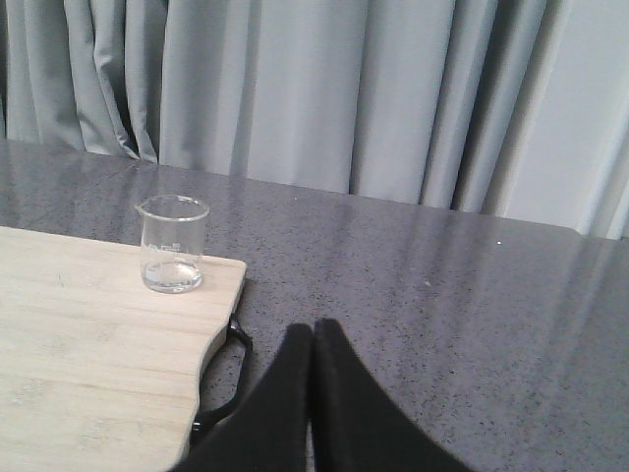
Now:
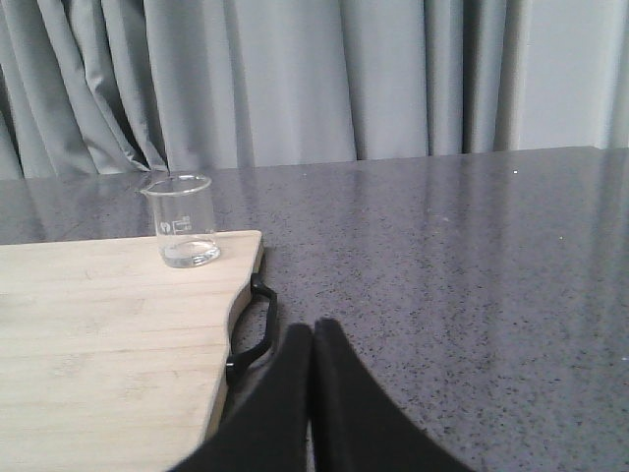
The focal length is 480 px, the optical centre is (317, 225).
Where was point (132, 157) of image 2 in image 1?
[123, 142]
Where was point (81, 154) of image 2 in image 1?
[71, 127]
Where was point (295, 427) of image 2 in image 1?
on the gripper
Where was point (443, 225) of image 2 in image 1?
[424, 290]
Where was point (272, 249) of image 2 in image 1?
[253, 282]
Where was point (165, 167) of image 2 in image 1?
[155, 159]
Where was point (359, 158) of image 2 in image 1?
[351, 192]
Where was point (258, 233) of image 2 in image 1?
[243, 265]
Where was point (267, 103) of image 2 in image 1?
[272, 118]
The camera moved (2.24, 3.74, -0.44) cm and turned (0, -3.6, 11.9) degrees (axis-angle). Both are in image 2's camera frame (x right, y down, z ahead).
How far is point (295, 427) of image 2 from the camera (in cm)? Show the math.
In image 1: it moves with the camera, so can't triangulate
Depth ≈ 7.2 cm
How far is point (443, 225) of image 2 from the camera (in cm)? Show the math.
In image 1: (424, 290)
Lens distortion: small
Without the rotation = (424, 290) rotated by (0, 3.6, -11.9) degrees = (467, 264)
Disparity in y = 264 − 225 = 39 px
Pixels from centre = 264 − 225 = 39 px
Depth = (focal length × move down − pixels from centre × move ahead) ÷ disparity = (480 × 3.74 − 39 × (-0.44)) ÷ 39 = (1795.2 − (-17.16)) ÷ 39 = 1812.36 ÷ 39 = 46.5 cm
